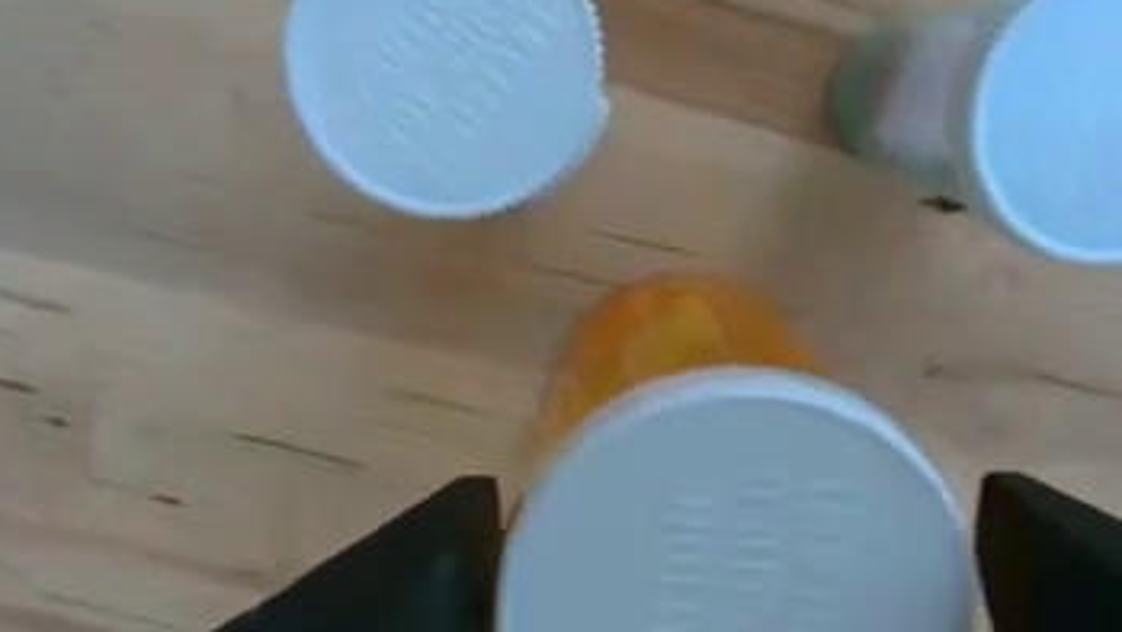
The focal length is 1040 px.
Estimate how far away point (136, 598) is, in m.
0.161
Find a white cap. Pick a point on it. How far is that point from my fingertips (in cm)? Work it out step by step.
Where the fingertips would meet: pixel (756, 512), depth ≈ 10.9 cm
White cap: pixel (447, 49), depth ≈ 8.4 cm
Ahead = object depth - fingertip depth = 8.4 - 10.9 = -2.5 cm
Right of the fingertips ≈ -2.8 cm
Down from the fingertips ≈ -4.2 cm
Distance = √(ahead² + right² + down²) = √((-2.5)² + (-2.8)² + (-4.2)²) = 5.6 cm
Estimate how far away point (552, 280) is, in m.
0.152
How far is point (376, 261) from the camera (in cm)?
15.0
